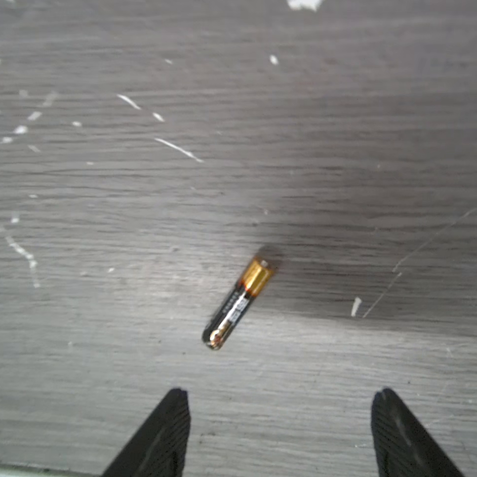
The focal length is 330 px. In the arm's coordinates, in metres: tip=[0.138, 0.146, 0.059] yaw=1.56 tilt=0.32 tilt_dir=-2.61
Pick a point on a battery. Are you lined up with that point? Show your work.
Battery: at (259, 270)
Where the gripper would land: (299, 314)
Offset right in the picture ≈ -0.016 m
Offset up in the picture ≈ 0.021 m
Picture right, in the arm's axes = (cos(yaw), sin(yaw)) = (cos(1.56), sin(1.56)) = (0.011, 1.000)
Picture up, in the arm's axes = (-sin(yaw), cos(yaw)) = (-1.000, 0.011)
Move = offset right · picture right + offset up · picture up = -0.016 · (0.011, 1.000) + 0.021 · (-1.000, 0.011) = (-0.021, -0.016) m
Goal = tip + move = (0.138, 0.146) + (-0.021, -0.016) = (0.117, 0.130) m
Distance to move = √((-0.021)² + (-0.016)²) = 0.026 m
Lined up (within 0.02 m)? 0.026 ≥ 0.02, so no
